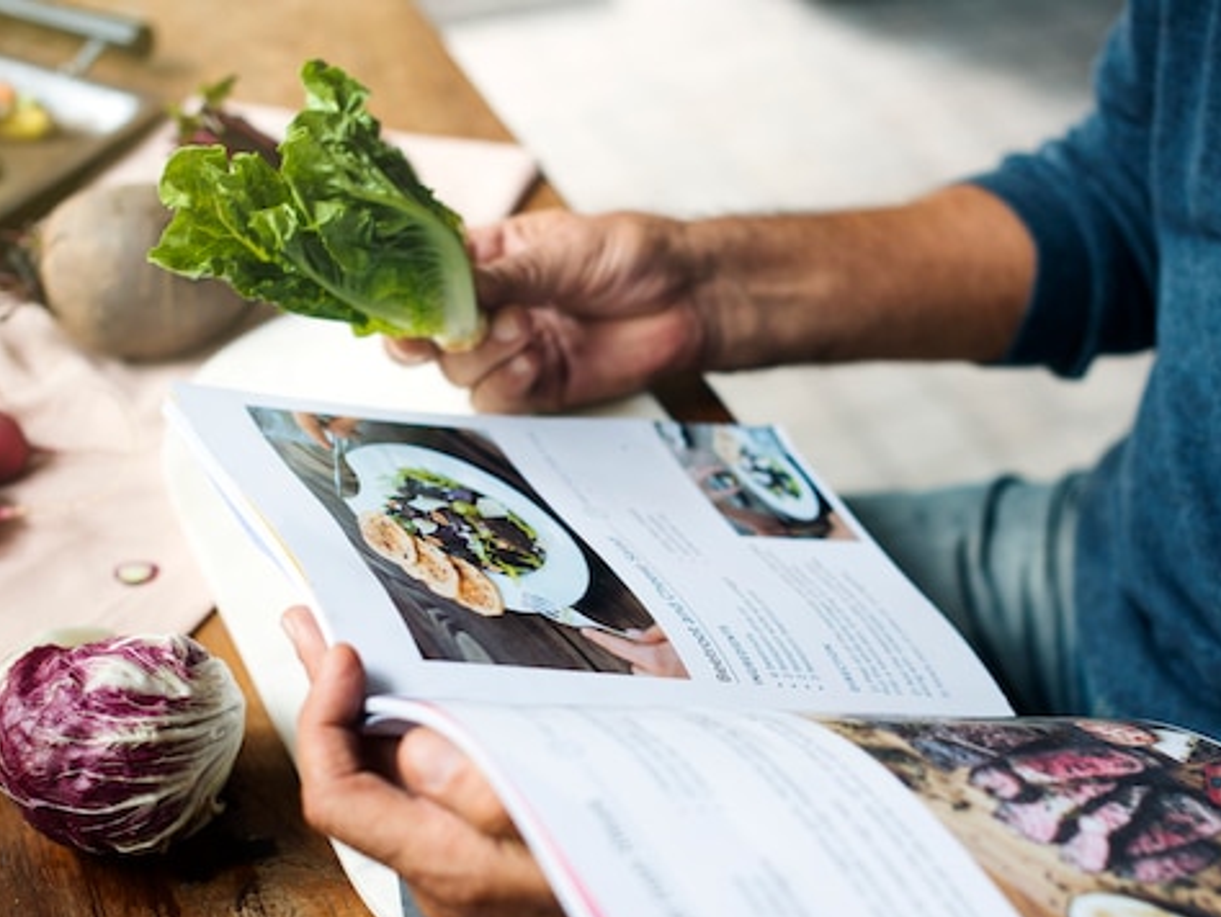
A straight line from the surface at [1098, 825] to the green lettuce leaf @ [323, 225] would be 375 mm long.
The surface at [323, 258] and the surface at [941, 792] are 338 mm apart.
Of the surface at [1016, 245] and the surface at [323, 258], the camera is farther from the surface at [1016, 245].
